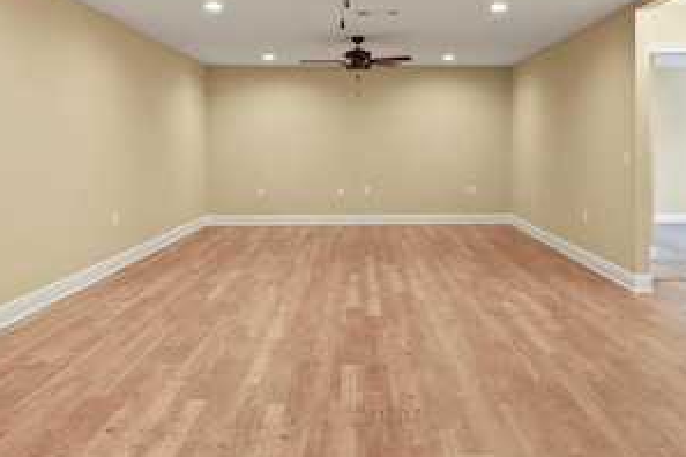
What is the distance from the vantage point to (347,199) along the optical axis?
907cm

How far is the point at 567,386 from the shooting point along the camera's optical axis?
122 inches

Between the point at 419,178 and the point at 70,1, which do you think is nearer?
the point at 70,1

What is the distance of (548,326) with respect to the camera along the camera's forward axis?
4.06 metres

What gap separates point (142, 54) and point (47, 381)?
418 cm

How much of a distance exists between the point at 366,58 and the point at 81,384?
13.7ft

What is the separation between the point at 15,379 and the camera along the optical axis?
337cm

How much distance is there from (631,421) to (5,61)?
4.44 m

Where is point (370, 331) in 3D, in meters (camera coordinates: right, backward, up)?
(0.21, -4.02, -0.65)

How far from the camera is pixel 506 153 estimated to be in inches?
348

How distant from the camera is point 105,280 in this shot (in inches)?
222

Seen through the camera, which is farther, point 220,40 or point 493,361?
point 220,40

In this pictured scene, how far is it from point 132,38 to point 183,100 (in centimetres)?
178

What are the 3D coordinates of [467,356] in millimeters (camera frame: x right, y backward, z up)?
(768, -3529, -727)

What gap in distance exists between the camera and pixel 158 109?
272 inches

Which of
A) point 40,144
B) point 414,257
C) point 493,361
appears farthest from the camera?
point 414,257

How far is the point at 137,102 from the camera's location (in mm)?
6316

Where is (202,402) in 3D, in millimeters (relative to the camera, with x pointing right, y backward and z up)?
(-670, -3022, -808)

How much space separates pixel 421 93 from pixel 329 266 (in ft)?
12.9

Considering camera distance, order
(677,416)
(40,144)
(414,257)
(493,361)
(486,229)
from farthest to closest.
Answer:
1. (486,229)
2. (414,257)
3. (40,144)
4. (493,361)
5. (677,416)

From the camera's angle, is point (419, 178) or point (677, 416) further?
point (419, 178)

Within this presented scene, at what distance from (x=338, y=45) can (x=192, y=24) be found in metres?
1.91

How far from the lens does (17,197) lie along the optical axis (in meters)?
4.30
